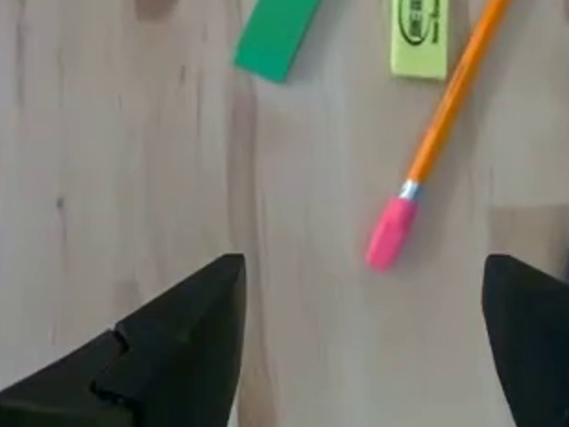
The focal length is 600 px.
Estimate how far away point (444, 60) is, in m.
0.221
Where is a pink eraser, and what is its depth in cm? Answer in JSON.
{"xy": [394, 224], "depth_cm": 20.8}
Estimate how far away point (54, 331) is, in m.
0.201
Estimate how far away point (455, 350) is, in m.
0.213
